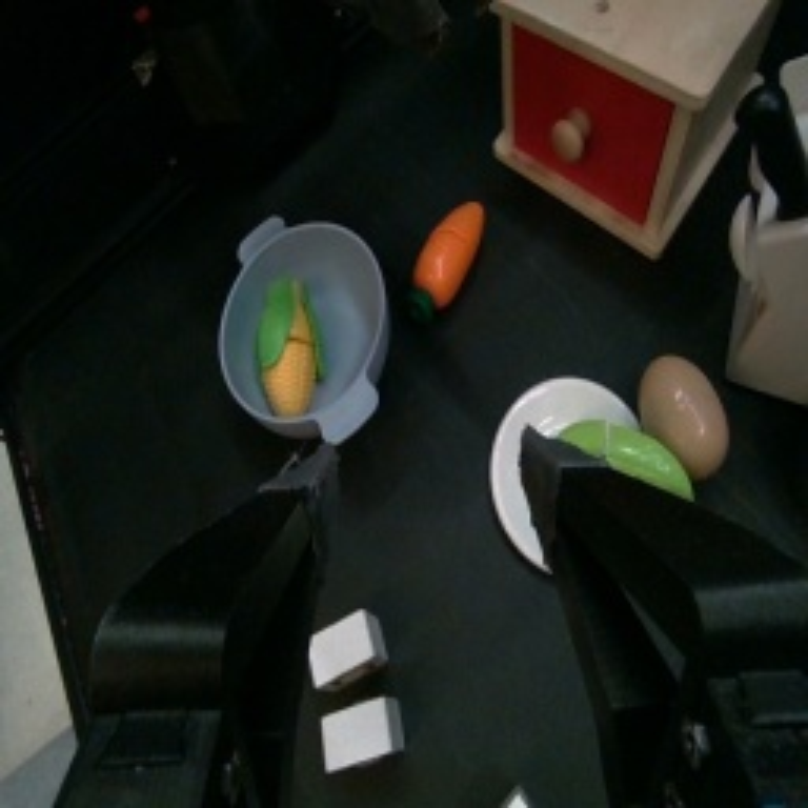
need width of the carrot at (452,250)
(Unit: mm)
Answer: 42
Tell me how far it is between the black table at (190,348) and the grey bowl at (351,317). (Unit: mm)
Answer: 170
How far from the camera would you say the red-fronted wooden box at (610,121) is? (Unit: mm)
Answer: 378
Tell me the distance from the camera to the carrot at (452,250). (Unit: mm)
Answer: 425
Range to the grey bowl at (351,317)? (Unit: mm)
Answer: 436
